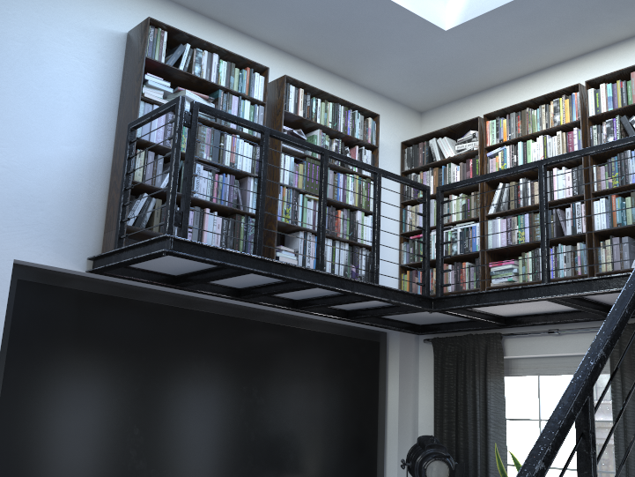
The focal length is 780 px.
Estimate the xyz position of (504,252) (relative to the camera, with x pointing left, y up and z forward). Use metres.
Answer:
(-1.46, -0.11, 6.21)

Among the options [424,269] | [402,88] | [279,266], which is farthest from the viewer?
[402,88]

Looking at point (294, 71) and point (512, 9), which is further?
point (294, 71)

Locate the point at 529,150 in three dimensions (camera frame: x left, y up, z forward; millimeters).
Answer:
(-1634, 680, 6104)

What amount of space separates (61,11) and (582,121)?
3753mm

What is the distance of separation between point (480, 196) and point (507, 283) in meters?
0.77

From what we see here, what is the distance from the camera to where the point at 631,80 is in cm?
557

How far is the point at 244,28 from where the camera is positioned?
236 inches

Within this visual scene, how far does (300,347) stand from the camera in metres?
6.12

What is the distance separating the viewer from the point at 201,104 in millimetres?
4520

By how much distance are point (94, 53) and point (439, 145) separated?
308cm

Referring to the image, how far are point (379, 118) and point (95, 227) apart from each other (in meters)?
2.68

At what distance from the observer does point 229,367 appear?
5.63 meters

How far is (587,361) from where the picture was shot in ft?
5.65

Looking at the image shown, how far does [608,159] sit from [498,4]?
136 centimetres

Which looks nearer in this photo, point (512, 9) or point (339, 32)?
point (512, 9)

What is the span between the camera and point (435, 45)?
616 cm

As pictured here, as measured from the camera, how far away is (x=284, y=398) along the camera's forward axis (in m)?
5.93

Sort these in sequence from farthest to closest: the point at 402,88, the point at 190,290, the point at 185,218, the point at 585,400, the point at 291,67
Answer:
1. the point at 402,88
2. the point at 291,67
3. the point at 190,290
4. the point at 185,218
5. the point at 585,400

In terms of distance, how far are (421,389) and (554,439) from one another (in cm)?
530

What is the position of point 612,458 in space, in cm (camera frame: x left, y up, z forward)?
(-205, -153, 557)

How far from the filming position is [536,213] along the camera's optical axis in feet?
19.5
